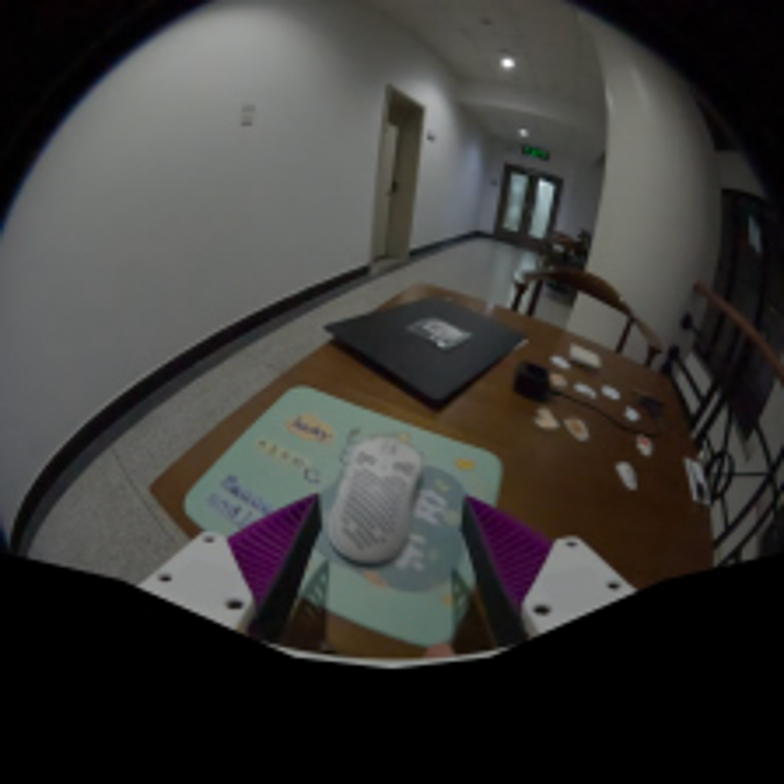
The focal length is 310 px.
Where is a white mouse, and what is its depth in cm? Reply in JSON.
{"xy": [369, 519], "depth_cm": 21.8}
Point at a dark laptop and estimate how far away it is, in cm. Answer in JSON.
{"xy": [435, 348], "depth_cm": 46.1}
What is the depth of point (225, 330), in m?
1.76
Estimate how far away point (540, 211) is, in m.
4.99
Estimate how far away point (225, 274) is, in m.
1.55
